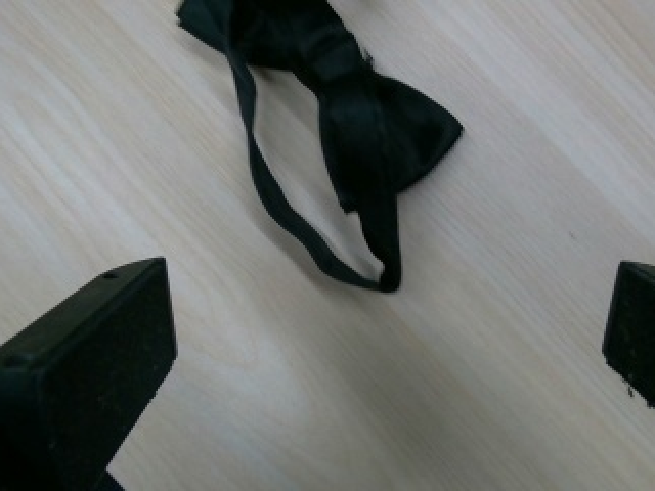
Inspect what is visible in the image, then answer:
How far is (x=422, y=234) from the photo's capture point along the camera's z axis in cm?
15.0

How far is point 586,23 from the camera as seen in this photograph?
0.149 m

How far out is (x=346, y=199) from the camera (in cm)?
13.8

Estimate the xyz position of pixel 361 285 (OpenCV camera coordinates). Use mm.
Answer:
(11, 13, 148)

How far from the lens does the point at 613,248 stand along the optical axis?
146 mm

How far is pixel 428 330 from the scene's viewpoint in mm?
149

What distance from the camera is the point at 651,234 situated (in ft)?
0.478

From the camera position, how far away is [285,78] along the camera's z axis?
0.155 meters

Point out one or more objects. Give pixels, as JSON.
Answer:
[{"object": "bow tie", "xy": [357, 109]}]

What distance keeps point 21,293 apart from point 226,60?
10.7 cm

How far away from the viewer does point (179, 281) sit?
15.4 centimetres

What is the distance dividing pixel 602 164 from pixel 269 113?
0.116 metres

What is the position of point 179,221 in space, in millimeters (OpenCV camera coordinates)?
(-51, -8, 155)

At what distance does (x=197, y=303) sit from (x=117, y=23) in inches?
4.03

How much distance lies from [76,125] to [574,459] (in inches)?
8.07
